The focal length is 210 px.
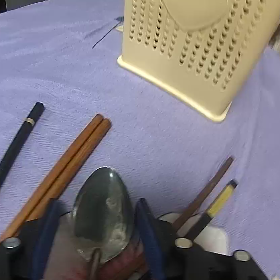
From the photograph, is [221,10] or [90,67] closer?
[221,10]

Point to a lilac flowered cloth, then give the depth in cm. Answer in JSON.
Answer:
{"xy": [131, 110], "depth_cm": 18.0}

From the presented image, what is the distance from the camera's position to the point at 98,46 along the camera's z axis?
0.235m

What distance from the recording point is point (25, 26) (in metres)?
0.253

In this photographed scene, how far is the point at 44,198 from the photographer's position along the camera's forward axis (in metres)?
0.114

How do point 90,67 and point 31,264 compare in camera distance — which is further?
point 90,67

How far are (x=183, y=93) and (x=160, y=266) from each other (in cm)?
16.5

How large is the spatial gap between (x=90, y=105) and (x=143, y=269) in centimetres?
13.5

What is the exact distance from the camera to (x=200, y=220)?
0.128 metres

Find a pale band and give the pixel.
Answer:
(30,120)

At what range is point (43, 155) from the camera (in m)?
0.135

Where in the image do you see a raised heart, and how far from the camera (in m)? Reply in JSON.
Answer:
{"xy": [198, 19], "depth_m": 0.140}

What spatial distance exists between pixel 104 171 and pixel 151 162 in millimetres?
44

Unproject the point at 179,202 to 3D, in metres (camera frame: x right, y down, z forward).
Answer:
(0.029, 0.043, 0.137)

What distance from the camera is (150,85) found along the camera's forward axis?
0.208m

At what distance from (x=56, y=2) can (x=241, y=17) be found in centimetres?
38.3

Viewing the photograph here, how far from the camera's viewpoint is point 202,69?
171 millimetres

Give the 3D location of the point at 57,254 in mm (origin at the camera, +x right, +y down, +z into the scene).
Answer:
(-45, 67, 99)

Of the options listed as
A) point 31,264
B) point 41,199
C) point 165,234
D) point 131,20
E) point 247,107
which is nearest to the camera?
point 31,264

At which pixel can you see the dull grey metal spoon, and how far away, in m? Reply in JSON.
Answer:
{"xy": [102, 207], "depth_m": 0.111}

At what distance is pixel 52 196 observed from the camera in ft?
0.382

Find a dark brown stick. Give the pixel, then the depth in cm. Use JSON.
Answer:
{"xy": [211, 186], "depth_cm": 14.9}
